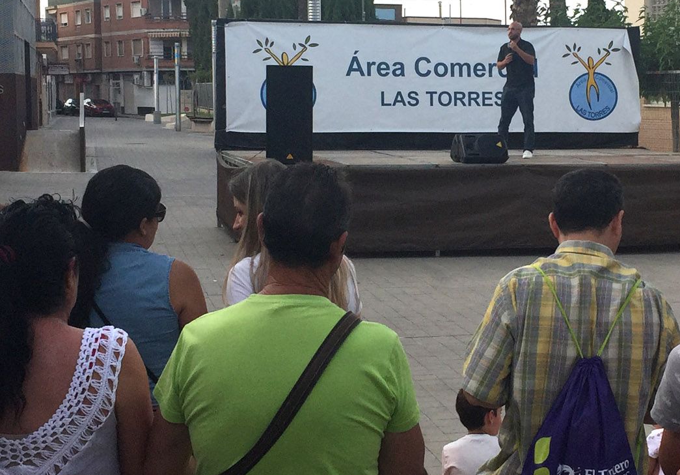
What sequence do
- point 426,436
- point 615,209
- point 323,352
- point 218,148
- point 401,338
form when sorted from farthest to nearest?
point 218,148
point 401,338
point 426,436
point 615,209
point 323,352

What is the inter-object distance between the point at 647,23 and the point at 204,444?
20.3 m

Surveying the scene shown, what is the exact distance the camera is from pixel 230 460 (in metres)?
2.53

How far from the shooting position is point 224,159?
15.5 m

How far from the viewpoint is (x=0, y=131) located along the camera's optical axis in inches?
1064

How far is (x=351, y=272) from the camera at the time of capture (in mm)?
3995

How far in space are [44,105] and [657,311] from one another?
2246 inches

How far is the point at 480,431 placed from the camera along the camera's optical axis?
4943 mm

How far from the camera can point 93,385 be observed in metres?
2.73

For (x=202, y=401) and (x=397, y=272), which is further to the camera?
(x=397, y=272)

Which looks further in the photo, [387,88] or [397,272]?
[387,88]

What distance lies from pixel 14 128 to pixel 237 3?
5232cm

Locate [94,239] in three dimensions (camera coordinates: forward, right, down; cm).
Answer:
(355, -70, 1)

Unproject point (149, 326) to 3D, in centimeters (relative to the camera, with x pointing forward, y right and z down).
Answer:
(356, -55, 26)

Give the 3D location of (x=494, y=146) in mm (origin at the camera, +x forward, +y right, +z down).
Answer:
(14169, 1757, -1025)

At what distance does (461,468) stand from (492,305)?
1968mm

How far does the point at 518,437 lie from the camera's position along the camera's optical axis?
312 centimetres

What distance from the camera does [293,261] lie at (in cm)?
265

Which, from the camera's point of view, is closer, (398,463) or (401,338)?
(398,463)

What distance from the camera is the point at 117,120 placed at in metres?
70.3

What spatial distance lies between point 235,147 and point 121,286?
39.6 feet

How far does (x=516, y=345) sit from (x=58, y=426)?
45.3 inches

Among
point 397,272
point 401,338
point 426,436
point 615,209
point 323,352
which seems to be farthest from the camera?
point 397,272
